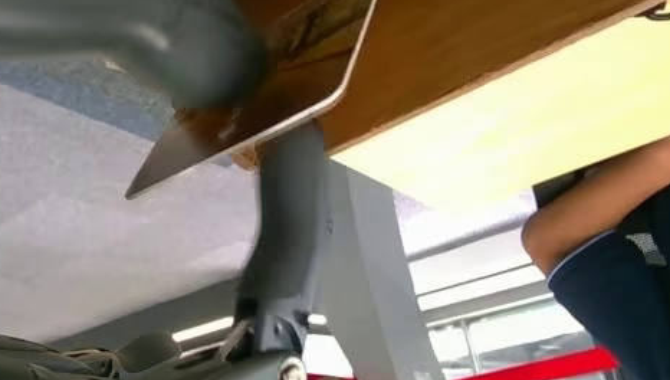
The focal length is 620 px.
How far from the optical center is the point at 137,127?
2.031 metres

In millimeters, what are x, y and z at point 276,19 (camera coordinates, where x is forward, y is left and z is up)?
(134, 13, 37)

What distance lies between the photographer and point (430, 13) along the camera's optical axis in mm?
145

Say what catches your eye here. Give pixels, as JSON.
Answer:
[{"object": "card", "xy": [266, 92]}]

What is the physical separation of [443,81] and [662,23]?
331 mm

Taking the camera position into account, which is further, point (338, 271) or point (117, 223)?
point (117, 223)

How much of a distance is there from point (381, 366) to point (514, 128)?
2.854ft

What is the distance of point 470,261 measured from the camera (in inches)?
164.04

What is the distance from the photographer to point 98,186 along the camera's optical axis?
237.2 cm

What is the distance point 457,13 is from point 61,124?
2.001 m

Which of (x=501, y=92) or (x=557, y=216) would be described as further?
(x=557, y=216)

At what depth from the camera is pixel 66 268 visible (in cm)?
317.1

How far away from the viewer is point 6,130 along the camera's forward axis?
1.883 meters

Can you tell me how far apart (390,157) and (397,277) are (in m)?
0.987

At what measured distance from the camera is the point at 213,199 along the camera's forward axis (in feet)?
8.858

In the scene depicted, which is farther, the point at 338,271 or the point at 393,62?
the point at 338,271

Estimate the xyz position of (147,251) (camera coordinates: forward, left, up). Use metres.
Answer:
(3.173, 0.991, -0.324)

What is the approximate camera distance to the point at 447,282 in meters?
4.334
